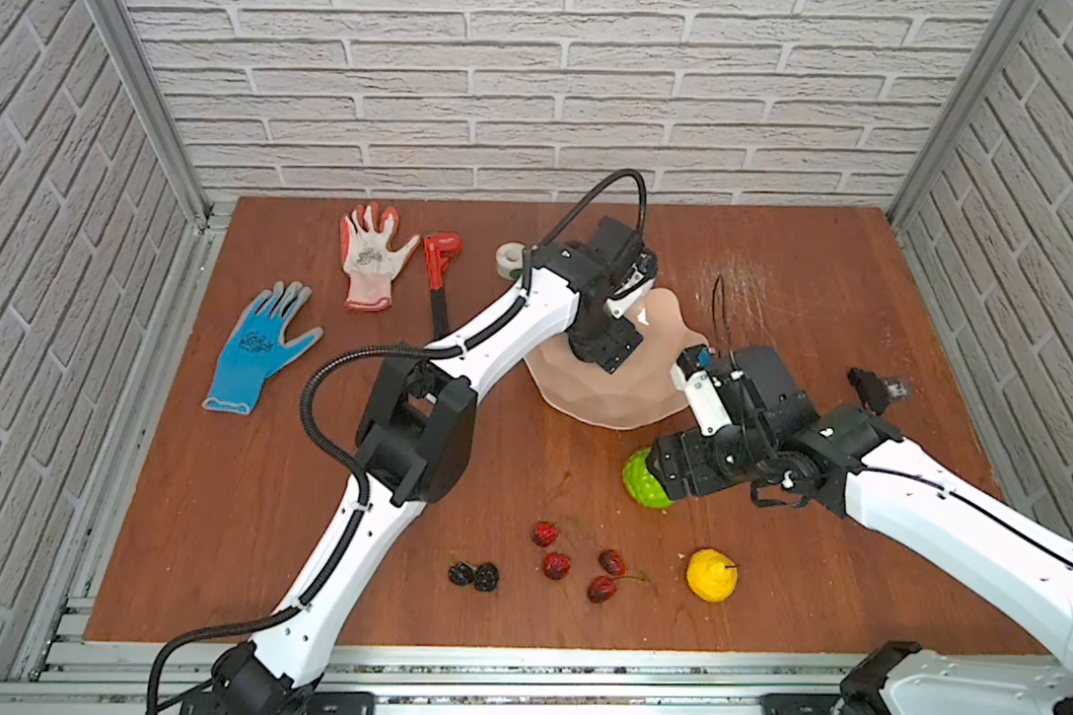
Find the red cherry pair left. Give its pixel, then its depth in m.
(545, 533), 0.871 m
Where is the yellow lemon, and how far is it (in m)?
(712, 576), 0.818 m
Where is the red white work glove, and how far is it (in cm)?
(372, 257), 116.1 cm
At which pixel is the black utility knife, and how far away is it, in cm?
(874, 392), 101.5 cm
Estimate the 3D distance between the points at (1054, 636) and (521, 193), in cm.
94.5
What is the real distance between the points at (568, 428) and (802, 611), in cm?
34.8
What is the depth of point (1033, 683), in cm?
52.6
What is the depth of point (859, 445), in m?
0.584
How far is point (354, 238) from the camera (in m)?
1.190
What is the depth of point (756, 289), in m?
1.150
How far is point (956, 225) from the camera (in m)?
1.142
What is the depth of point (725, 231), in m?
1.230
